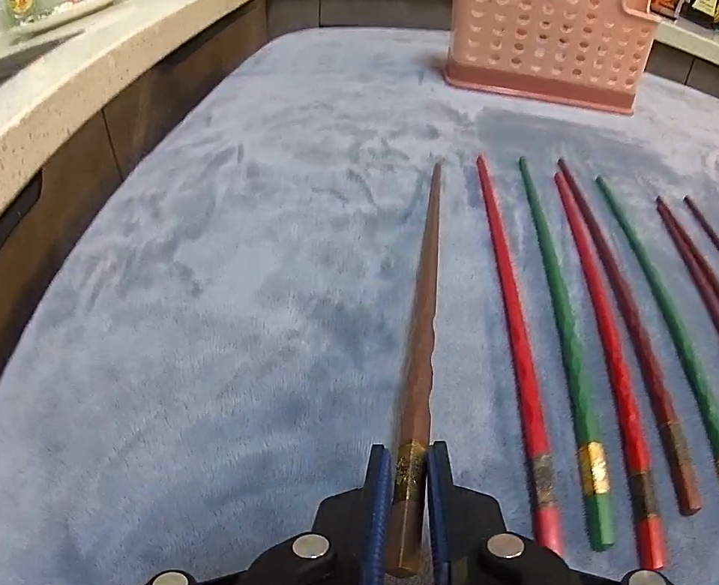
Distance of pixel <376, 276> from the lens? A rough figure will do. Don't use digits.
twenty-one centimetres
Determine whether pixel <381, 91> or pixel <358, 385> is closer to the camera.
pixel <358, 385>
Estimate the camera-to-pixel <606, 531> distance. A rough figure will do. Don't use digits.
twelve centimetres
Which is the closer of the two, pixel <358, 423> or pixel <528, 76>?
pixel <358, 423>
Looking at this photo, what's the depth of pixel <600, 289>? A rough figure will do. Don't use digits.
twenty centimetres
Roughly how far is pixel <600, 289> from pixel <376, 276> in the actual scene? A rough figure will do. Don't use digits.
eleven centimetres
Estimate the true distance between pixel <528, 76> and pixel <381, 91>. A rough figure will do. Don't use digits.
thirteen centimetres
